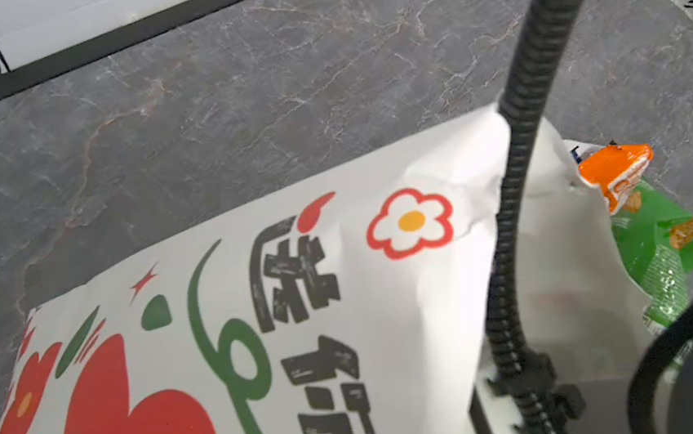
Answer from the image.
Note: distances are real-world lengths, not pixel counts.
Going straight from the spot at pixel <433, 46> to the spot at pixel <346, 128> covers 12.1 cm.
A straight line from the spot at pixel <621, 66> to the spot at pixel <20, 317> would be 52.1 cm long.
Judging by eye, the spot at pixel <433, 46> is 49.4 cm from the camera.
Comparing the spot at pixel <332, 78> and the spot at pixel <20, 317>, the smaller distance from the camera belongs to the spot at pixel <20, 317>.
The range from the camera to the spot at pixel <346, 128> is 45.0 cm.
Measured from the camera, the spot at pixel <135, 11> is 50.4 cm away.
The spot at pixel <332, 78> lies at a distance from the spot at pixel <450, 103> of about 10.4 cm.
